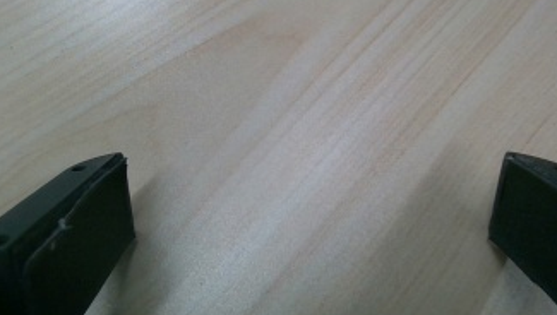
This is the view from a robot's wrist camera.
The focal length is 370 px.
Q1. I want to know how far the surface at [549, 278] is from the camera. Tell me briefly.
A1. 81 mm or so.

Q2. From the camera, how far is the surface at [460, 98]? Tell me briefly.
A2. Depth: 144 mm.

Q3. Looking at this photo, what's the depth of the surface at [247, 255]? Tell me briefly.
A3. Estimated at 121 mm.

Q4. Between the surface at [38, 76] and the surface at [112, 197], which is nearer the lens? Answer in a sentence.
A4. The nearer one is the surface at [112, 197].

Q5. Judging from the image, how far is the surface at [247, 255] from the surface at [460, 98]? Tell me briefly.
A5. Close to 100 mm.

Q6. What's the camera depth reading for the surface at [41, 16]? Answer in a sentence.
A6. The surface at [41, 16] sits about 158 mm away.

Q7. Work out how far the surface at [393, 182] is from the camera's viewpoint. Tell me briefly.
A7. Roughly 130 mm.

